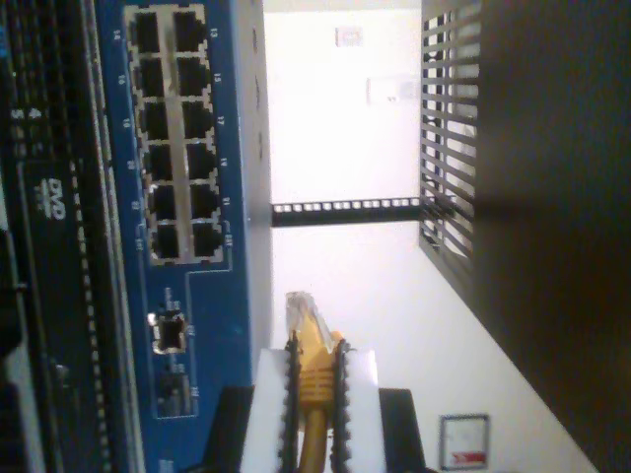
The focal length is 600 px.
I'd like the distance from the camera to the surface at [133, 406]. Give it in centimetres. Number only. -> 22.2
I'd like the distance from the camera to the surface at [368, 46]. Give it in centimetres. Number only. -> 220.2
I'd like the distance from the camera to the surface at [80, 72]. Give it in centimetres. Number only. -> 19.0
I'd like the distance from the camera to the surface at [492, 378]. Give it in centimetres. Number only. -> 300.4
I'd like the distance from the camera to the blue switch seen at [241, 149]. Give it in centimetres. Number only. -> 21.0
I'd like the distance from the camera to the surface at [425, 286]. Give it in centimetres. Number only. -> 274.9
